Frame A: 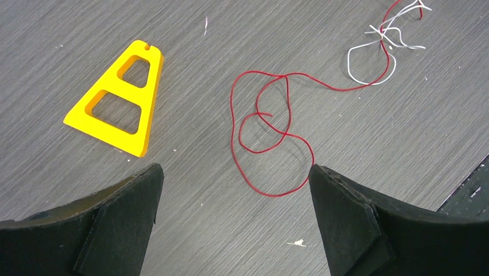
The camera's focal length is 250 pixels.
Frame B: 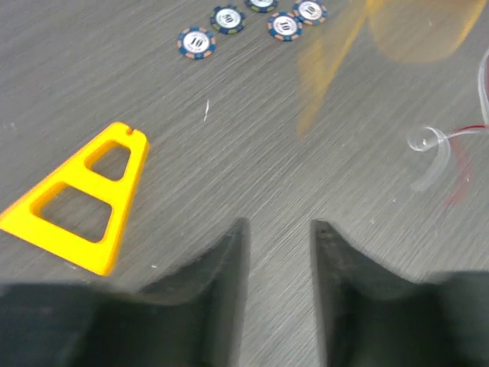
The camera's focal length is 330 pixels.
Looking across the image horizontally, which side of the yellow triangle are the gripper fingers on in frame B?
right
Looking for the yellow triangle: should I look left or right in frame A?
left
